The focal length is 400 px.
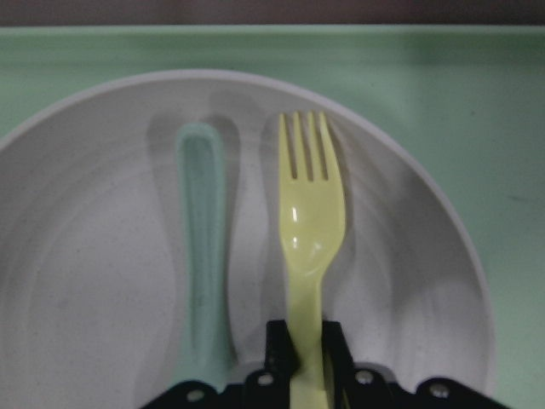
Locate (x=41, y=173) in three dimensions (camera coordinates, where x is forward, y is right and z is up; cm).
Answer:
(13.6, -8.0, 1.1)

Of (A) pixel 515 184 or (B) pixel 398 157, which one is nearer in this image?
(B) pixel 398 157

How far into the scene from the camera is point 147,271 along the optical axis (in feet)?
0.488

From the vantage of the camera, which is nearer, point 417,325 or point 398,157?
point 398,157

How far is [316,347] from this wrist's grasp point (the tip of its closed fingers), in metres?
0.018

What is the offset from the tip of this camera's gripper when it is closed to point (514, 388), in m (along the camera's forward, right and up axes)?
(0.001, 0.087, -0.017)

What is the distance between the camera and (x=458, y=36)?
5.80 inches

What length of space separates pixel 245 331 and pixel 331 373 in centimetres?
3.9

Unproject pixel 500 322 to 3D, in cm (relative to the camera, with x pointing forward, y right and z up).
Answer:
(15.8, 9.1, -4.7)

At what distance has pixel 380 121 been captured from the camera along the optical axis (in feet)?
0.493

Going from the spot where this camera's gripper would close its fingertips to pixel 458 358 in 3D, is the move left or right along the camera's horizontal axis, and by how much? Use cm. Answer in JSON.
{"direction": "right", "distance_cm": 5.9}

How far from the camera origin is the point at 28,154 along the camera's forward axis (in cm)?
13.0

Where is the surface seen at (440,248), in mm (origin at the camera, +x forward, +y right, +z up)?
(146, 62, -16)

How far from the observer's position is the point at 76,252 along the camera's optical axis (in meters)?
0.147

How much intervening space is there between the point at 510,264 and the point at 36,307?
184 mm

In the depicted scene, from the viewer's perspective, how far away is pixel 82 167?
0.140 m

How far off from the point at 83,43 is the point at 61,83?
0.017 meters

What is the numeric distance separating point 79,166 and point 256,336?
9.1 centimetres

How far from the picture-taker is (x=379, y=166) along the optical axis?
0.454 ft

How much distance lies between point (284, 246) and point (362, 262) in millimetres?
32

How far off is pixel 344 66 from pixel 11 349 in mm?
165

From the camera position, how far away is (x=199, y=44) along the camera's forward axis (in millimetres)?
144

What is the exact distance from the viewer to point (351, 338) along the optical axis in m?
0.155
